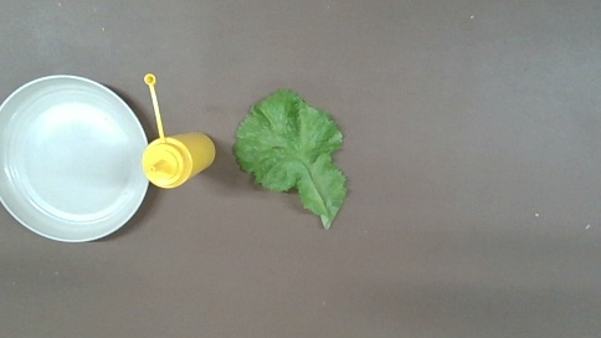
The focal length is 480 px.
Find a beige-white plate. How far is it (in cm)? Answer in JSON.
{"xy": [67, 157], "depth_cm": 58.6}
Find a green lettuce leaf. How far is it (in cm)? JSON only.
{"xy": [293, 152], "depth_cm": 57.0}
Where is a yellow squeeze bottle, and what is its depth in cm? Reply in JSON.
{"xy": [178, 157], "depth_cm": 43.5}
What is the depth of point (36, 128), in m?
0.581
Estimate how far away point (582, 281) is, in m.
0.596
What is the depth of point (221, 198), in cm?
59.5
